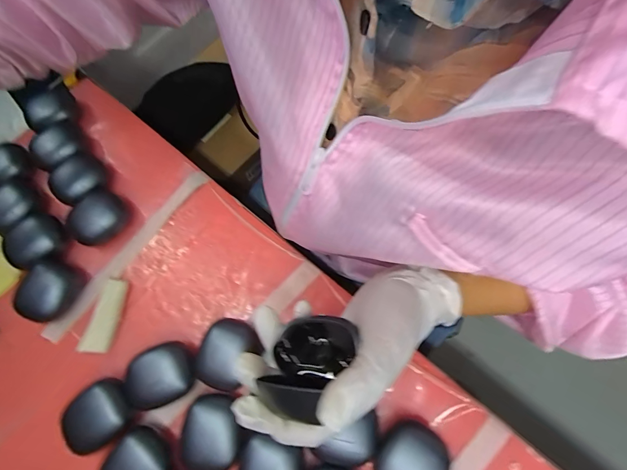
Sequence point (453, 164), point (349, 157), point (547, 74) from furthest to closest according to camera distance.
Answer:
1. point (349, 157)
2. point (453, 164)
3. point (547, 74)

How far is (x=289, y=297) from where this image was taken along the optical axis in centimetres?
31.2

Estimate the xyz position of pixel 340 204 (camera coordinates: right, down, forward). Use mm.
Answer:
(18, -20, 221)

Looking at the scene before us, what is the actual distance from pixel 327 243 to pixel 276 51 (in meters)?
0.126

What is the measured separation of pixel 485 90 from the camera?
0.114m

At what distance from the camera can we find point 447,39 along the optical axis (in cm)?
14.5

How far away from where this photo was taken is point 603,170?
0.440 ft

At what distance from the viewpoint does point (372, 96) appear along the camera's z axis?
0.203m

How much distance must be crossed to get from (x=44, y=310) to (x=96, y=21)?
0.265 metres

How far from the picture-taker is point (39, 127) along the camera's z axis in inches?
14.09

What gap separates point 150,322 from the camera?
0.311 metres

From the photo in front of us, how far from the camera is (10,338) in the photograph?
0.320 metres

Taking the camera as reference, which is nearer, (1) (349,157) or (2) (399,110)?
(2) (399,110)

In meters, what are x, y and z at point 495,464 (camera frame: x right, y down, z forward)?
(0.147, 0.185, 0.264)

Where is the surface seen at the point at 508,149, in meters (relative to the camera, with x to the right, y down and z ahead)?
(0.095, -0.041, 0.159)

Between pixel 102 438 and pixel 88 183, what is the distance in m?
0.242

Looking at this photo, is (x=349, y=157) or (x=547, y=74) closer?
(x=547, y=74)

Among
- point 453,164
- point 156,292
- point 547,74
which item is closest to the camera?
point 547,74

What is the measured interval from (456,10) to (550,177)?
3.22 inches

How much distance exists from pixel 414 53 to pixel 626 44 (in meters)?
0.092

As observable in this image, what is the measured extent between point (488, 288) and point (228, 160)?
0.493 m

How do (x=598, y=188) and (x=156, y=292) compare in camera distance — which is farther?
(x=156, y=292)

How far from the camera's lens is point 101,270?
12.91 inches
